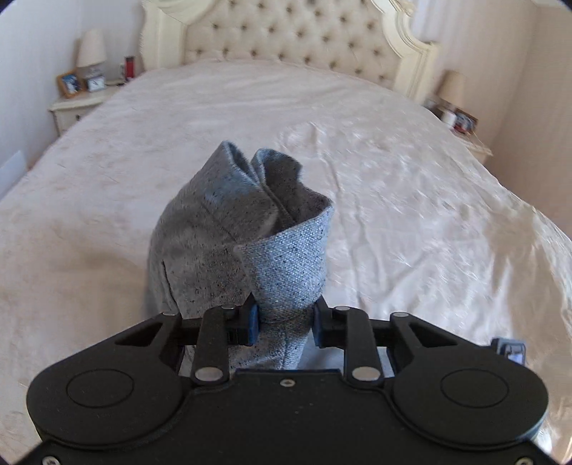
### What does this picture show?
It shows a black gripper holding grey-blue fabric over a bed in a bedroom.

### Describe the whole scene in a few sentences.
A black gripper holds a bunched-up piece of grey-blue fabric above a large bed with a pale patterned bedspread. A cream tufted headboard stands at the far end, with a bedside table and lamp on each side. The walls of the room are pale.

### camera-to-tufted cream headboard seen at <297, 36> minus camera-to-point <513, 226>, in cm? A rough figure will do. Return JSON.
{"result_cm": 63}

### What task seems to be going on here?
Handling or folding a piece of fabric

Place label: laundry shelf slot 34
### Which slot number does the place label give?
Slot 34

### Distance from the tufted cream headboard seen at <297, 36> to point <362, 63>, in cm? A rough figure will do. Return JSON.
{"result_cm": 40}

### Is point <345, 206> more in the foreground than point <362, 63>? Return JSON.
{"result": true}

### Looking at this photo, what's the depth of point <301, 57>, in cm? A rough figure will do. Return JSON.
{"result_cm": 126}

